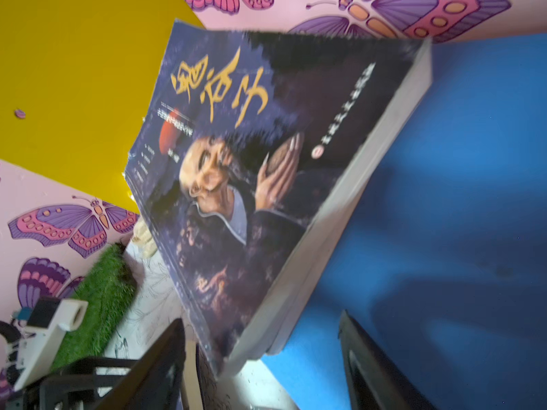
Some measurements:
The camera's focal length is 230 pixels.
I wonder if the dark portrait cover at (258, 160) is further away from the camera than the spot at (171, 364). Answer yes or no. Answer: Yes
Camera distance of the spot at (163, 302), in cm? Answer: 40.8 cm
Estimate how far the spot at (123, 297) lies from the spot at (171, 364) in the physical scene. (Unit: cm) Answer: 45.6 cm
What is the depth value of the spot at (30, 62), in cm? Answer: 15.9 cm
